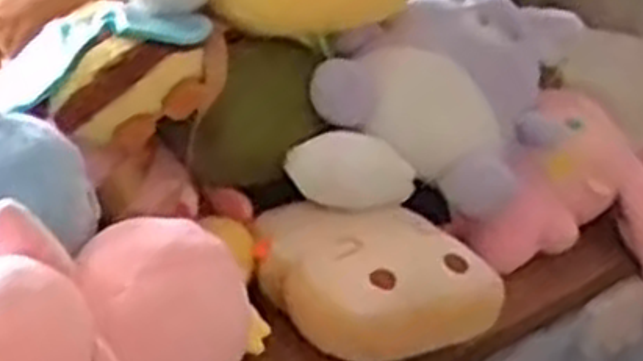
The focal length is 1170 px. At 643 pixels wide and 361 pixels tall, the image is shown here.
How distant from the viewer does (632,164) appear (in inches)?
41.68

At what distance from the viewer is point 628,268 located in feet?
3.459

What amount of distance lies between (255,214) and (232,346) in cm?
14.9

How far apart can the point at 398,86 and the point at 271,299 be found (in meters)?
0.207

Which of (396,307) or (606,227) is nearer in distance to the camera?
(396,307)

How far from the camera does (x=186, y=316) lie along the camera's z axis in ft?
2.606

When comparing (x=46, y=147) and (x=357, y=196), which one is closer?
(x=46, y=147)

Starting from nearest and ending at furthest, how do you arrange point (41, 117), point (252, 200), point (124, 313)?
point (124, 313) → point (41, 117) → point (252, 200)

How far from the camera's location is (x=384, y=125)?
0.983 meters

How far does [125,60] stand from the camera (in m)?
0.868

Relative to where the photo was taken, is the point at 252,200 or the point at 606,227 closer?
the point at 252,200

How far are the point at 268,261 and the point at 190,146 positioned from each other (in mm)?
109

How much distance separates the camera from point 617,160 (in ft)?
3.433

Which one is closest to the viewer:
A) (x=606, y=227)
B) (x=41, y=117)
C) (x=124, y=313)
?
(x=124, y=313)

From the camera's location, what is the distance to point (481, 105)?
3.063 ft

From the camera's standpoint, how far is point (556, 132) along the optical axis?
1021mm

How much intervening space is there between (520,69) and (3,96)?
1.432ft

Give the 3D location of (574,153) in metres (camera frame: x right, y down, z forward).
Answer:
(0.220, -0.024, 1.038)

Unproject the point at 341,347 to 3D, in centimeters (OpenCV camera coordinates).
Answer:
(1.4, 12.0, 85.0)

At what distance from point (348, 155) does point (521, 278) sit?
0.178m

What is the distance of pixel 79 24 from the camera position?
900 mm

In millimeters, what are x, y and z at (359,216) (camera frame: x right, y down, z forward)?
(29, 28, 914)

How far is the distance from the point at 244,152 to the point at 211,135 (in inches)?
1.17
